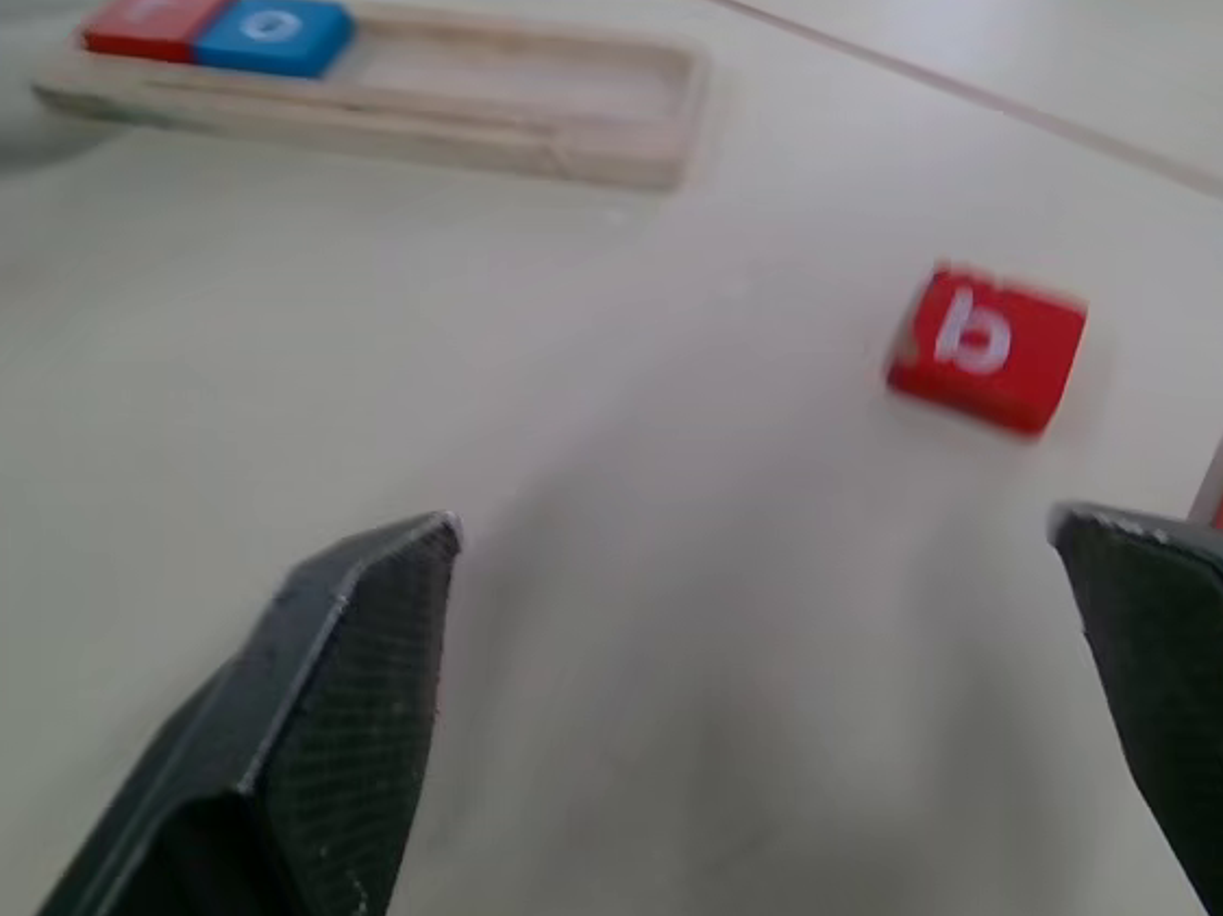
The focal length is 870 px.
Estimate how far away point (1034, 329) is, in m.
0.158
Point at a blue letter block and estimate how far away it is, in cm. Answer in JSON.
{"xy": [279, 35], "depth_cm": 21.4}
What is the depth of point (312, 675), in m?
0.065
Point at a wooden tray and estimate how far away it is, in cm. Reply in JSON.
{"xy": [429, 85], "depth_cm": 21.1}
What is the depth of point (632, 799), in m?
0.113
